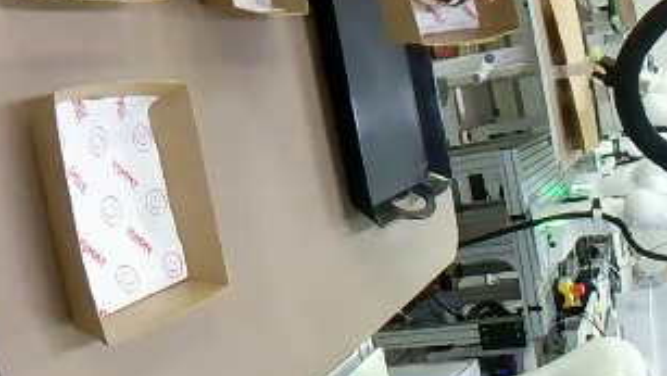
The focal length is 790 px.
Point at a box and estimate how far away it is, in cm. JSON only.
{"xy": [170, 116], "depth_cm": 51.0}
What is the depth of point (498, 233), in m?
2.451
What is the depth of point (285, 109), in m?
0.690
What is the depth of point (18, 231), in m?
0.396
